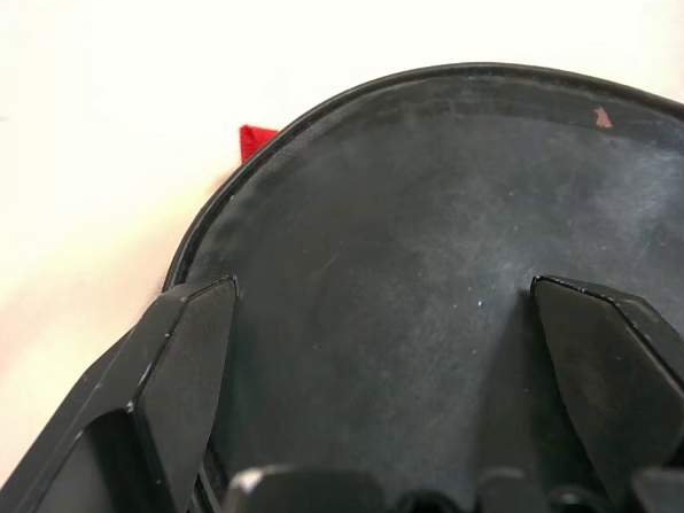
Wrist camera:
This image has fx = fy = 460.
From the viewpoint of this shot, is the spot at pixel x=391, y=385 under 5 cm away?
No.
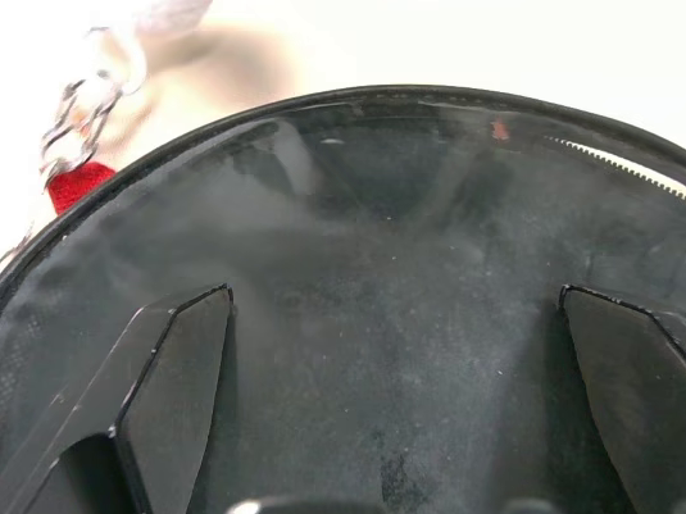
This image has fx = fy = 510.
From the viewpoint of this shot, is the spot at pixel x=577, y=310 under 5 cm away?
No.
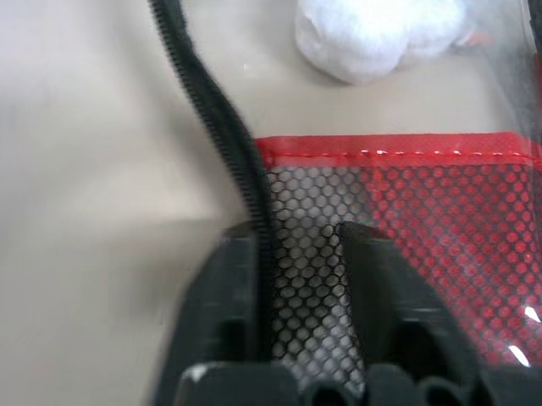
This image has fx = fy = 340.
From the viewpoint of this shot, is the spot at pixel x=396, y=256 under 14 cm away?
Yes.
